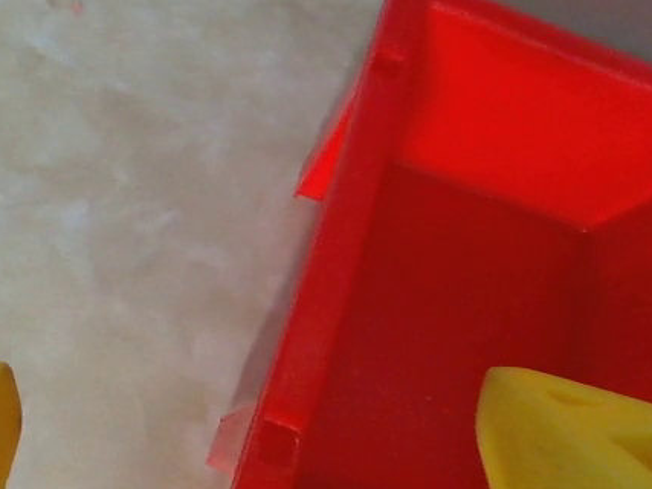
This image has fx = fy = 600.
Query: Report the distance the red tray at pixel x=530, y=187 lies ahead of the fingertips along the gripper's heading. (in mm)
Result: 123 millimetres
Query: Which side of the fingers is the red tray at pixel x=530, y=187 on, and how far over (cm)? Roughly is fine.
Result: 10 centimetres to the right
